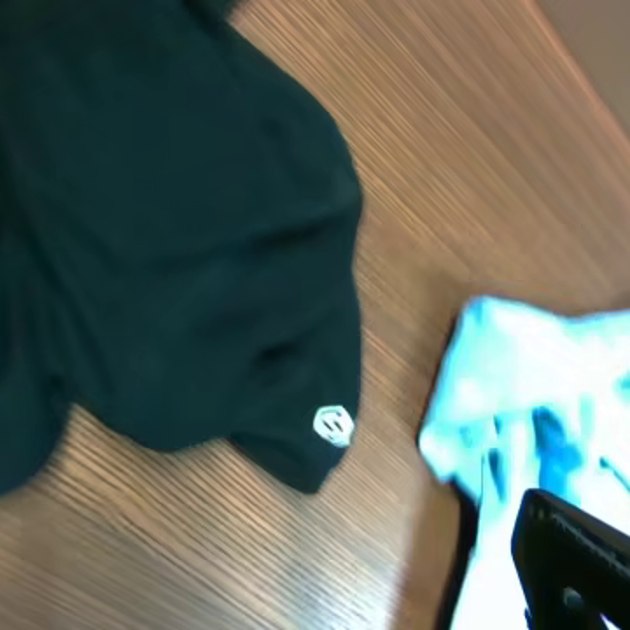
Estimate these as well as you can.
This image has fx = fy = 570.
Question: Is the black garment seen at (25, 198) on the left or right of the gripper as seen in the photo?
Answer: left

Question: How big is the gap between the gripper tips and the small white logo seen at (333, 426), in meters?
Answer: 0.155

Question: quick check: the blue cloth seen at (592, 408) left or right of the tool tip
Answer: right

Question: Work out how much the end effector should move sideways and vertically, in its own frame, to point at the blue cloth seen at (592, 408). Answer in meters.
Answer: right by 0.199, down by 0.118

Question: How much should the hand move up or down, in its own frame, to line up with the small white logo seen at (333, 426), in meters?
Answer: down by 0.078

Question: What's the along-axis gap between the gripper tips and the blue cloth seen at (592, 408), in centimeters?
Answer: 19.8

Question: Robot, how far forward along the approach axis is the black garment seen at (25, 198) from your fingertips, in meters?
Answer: 0.104

